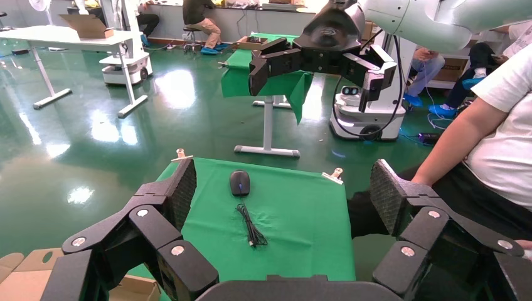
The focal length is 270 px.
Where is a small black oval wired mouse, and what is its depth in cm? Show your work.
Position in the image: (240, 184)
Edge pixels: (229, 183), (250, 183)
Apparent span = 250 - 229 = 21 px
Physical span: about 5.9 cm
Distance from the camera = focal length * physical span / apparent span = 270 * 5.9 / 21 = 75.9 cm
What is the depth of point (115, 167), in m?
2.143
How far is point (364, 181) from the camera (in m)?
2.132
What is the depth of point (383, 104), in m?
2.507
